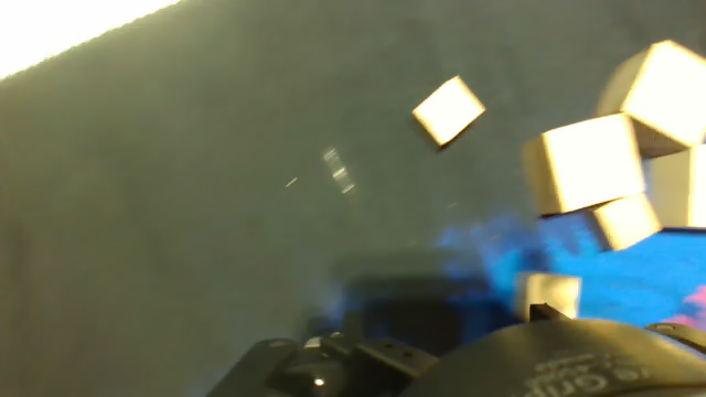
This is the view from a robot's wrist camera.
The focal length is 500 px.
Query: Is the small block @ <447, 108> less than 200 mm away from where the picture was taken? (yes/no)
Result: No.
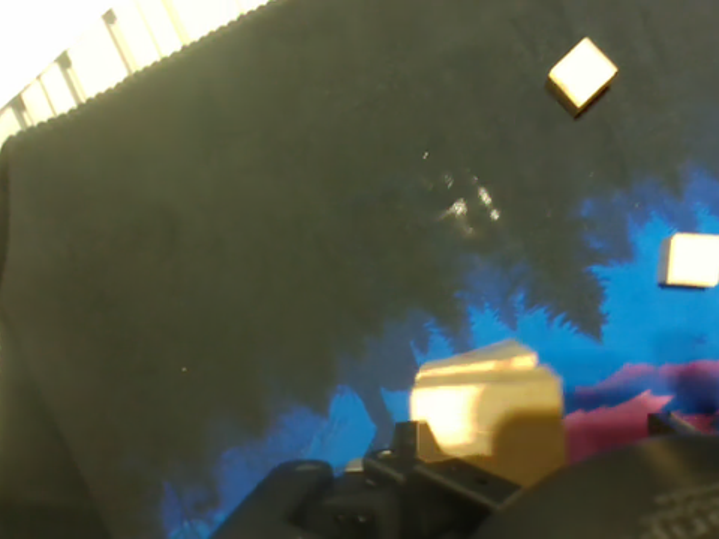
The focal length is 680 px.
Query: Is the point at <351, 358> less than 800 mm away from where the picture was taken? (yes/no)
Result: Yes.
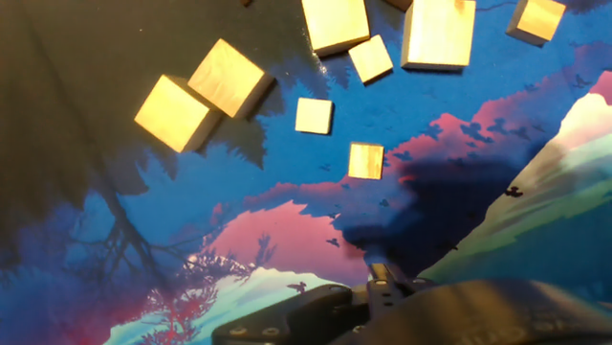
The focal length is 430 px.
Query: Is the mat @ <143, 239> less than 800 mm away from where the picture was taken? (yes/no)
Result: Yes.
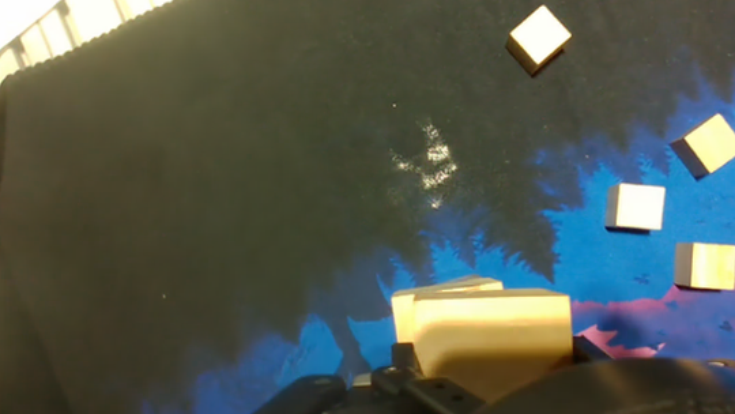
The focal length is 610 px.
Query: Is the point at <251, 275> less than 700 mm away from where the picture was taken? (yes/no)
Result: Yes.
